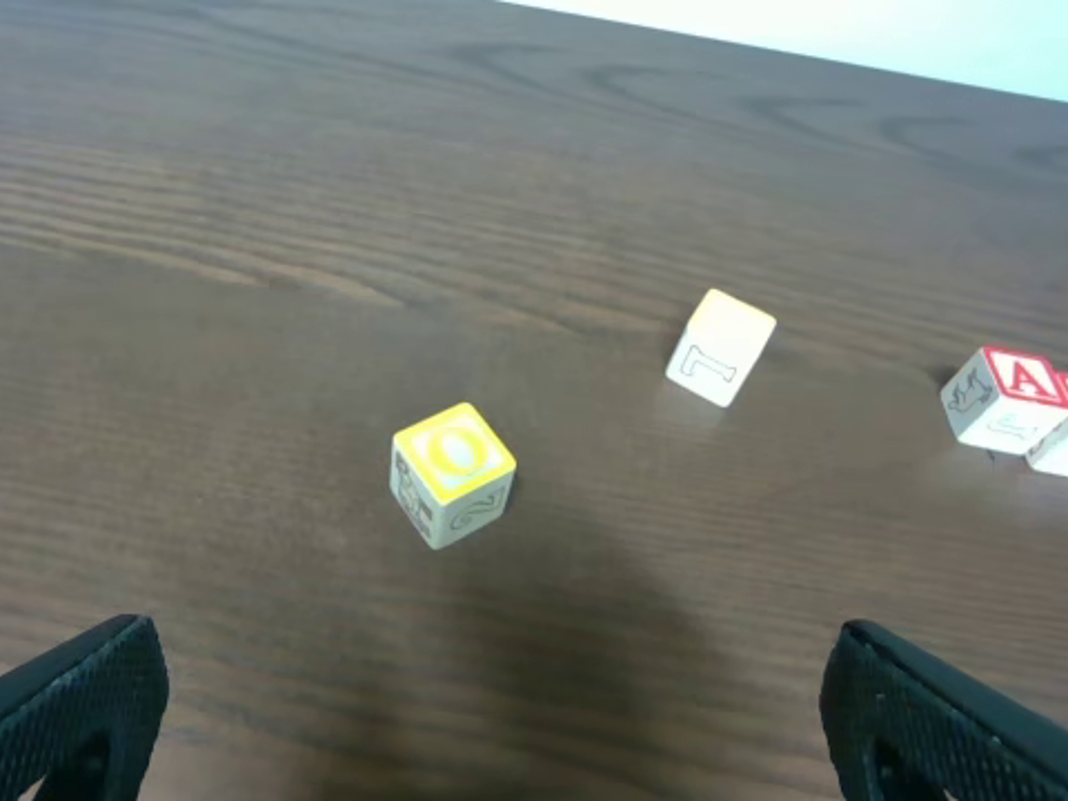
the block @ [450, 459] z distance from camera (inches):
9
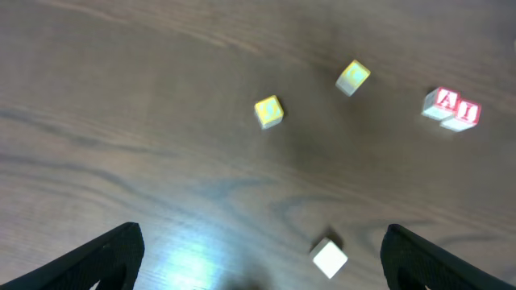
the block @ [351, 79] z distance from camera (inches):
14
